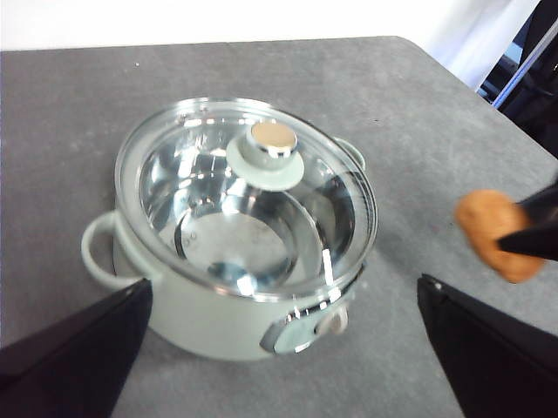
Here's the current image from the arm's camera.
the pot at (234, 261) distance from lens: 448 mm
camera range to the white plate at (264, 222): White plate not visible
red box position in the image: Not visible
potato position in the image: (496, 231)
